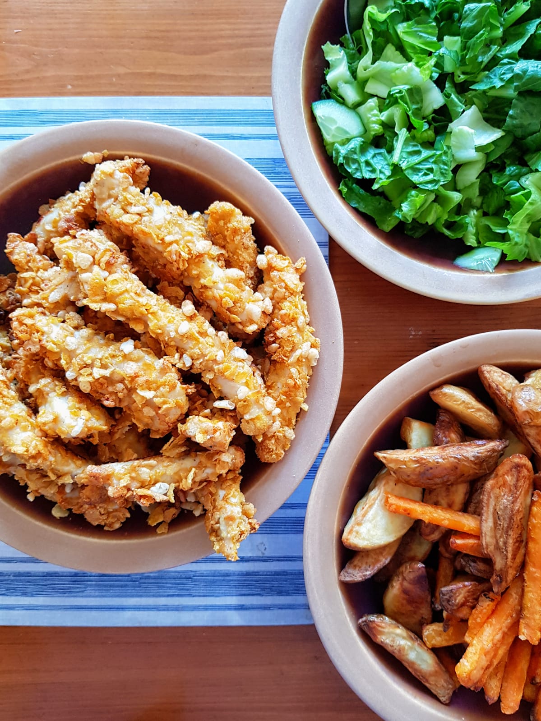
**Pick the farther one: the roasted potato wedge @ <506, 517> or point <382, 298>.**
Point <382, 298> is further.

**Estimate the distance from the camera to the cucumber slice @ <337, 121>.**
Its depth is about 0.474 meters.

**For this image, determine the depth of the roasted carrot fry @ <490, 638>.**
Its depth is about 0.418 meters.

